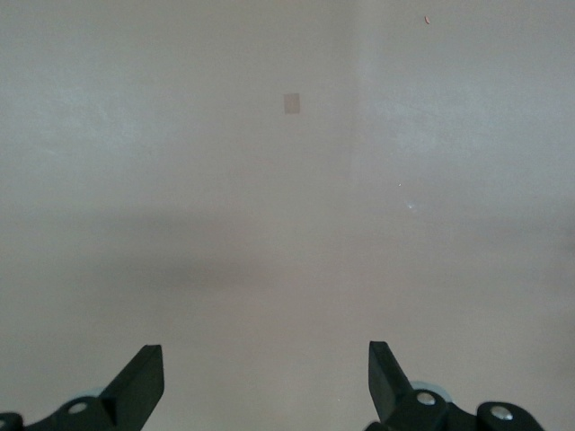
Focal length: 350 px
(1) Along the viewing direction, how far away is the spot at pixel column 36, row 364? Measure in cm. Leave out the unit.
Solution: 61.4
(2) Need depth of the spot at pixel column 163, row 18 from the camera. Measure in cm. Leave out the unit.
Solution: 51.7
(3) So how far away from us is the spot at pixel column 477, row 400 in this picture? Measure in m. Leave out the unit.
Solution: 0.608
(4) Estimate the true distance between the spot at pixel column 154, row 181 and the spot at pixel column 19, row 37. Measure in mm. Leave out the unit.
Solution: 291
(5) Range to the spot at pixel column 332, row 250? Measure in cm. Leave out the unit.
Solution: 57.0
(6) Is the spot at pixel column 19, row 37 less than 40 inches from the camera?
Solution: yes
